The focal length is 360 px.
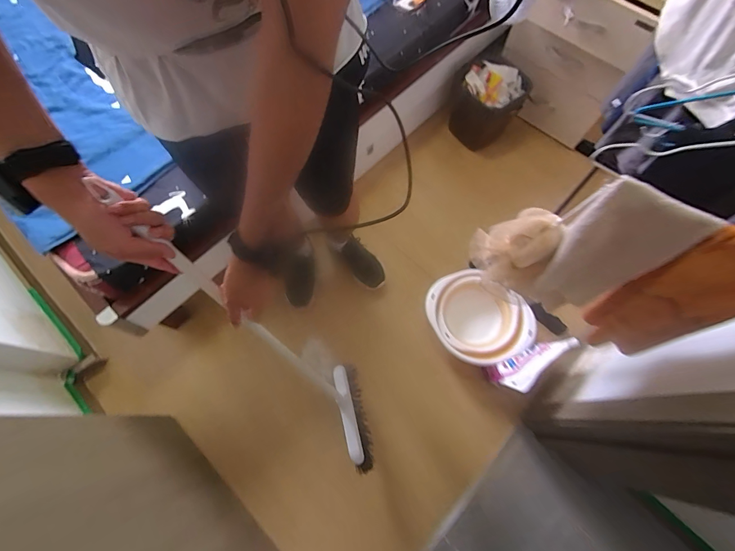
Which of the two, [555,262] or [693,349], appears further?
[693,349]

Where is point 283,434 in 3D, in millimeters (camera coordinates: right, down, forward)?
(-262, 491, 1114)

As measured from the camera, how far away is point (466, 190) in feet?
4.805

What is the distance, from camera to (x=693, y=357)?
29.79 inches

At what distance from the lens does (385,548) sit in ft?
3.183

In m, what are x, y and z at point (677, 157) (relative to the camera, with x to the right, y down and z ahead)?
(0.465, -0.178, 0.560)

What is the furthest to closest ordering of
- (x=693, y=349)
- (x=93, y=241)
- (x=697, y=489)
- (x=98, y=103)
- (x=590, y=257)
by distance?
(x=98, y=103) → (x=693, y=349) → (x=697, y=489) → (x=590, y=257) → (x=93, y=241)

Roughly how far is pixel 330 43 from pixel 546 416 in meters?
1.065

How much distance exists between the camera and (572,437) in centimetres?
93.7

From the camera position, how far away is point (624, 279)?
0.586 metres

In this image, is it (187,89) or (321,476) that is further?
(321,476)

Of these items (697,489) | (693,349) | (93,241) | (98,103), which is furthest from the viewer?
(98,103)

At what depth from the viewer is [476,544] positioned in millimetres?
1001

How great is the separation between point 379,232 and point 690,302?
3.034ft

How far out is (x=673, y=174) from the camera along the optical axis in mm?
585

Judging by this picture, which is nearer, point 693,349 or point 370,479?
point 693,349

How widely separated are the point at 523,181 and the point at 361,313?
88.7 centimetres

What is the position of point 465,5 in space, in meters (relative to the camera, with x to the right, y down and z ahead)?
(0.330, -0.914, 1.238)

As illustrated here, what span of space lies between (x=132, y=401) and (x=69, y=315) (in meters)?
0.384

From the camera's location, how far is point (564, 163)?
4.980 ft

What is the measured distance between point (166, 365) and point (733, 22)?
1545 mm

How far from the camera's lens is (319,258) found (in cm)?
131.1

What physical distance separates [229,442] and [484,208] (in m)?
1.235
